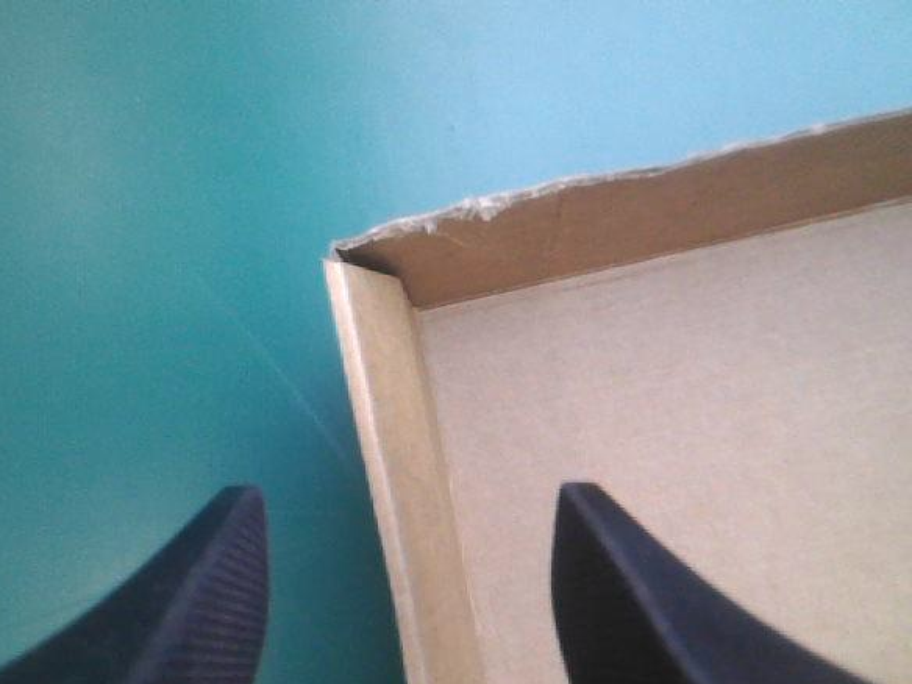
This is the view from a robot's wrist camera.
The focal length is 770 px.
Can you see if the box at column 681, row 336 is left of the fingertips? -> nope
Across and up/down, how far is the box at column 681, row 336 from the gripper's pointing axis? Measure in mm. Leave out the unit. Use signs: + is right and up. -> (94, -22)
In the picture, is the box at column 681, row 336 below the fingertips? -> nope
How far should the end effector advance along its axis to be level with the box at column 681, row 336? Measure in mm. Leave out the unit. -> 147
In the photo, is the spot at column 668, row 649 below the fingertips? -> yep
